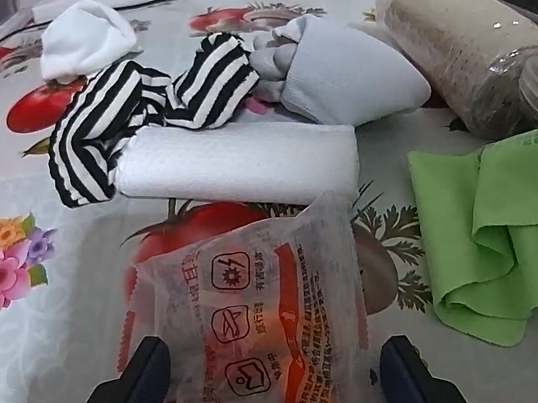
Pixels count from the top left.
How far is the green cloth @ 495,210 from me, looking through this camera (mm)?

about 128 mm

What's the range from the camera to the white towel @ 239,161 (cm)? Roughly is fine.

about 16 cm

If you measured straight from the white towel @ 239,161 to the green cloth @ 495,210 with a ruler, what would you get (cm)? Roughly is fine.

about 10 cm

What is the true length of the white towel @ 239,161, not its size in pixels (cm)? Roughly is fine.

about 10 cm

